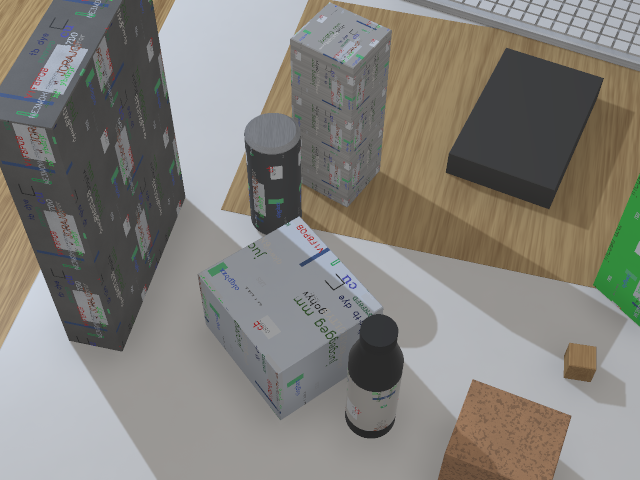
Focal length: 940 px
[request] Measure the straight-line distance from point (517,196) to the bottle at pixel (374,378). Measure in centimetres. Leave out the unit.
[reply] 33.9
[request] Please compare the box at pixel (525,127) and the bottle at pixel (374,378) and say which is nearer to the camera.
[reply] bottle
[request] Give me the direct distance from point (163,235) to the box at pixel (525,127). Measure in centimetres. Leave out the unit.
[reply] 40.7
